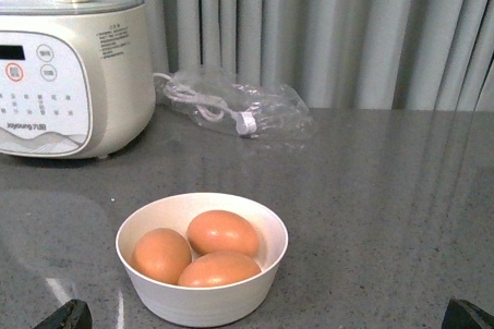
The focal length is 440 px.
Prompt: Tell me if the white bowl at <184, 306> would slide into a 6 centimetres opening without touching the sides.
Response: no

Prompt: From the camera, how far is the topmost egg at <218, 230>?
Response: Along the camera's viewing axis, the topmost egg at <218, 230> is 326 millimetres out.

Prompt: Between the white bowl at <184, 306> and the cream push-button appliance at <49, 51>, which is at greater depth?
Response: In this photo, of the white bowl at <184, 306> and the cream push-button appliance at <49, 51>, the more distant one is the cream push-button appliance.

